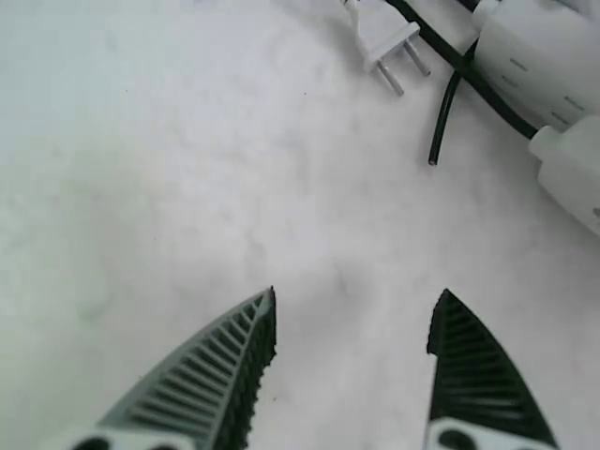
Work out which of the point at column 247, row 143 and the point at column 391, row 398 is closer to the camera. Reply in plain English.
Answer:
Between the point at column 391, row 398 and the point at column 247, row 143, the nearer to the camera turns out to be the point at column 391, row 398.
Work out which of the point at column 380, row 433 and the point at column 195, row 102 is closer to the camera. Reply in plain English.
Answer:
Between the point at column 195, row 102 and the point at column 380, row 433, the nearer to the camera turns out to be the point at column 380, row 433.
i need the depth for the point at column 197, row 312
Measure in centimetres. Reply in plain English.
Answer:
The distance from the camera to the point at column 197, row 312 is 15.9 cm.
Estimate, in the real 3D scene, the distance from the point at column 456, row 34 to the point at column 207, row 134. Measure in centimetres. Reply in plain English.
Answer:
The point at column 456, row 34 and the point at column 207, row 134 are 10.0 cm apart.
